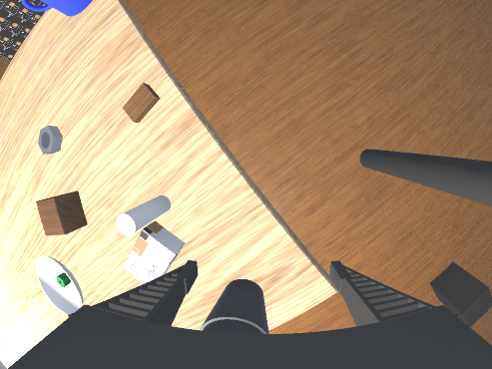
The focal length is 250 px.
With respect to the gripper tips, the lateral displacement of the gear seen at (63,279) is 33.5 cm to the left.
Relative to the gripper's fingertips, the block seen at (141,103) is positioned 14.4 cm to the left, 12.5 cm up and 13.2 cm forward.
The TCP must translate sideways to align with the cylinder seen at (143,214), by 11.7 cm to the left.
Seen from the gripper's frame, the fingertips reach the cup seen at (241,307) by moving 2.3 cm to the left, 8.6 cm down and 8.3 cm forward.
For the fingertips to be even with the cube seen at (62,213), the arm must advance 11.5 cm.
